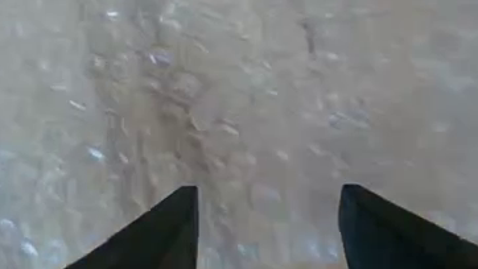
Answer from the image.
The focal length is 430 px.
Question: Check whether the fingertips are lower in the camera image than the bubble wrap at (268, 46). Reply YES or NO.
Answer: YES

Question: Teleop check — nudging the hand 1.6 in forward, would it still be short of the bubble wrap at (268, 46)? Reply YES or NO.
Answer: NO

